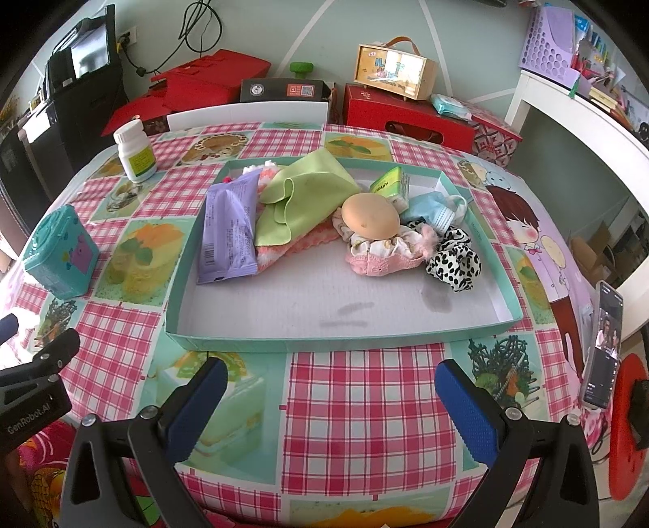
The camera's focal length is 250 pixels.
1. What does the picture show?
A shallow tray holding scrunchies, a purple packet, an egg-like object and other small items sits on a patterned tablecloth, with two grippers in the foreground.
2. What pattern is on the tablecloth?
Pink-and-white checks with food pictures
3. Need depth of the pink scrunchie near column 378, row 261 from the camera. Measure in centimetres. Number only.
20.0
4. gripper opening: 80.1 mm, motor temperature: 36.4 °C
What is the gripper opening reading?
80.1 mm
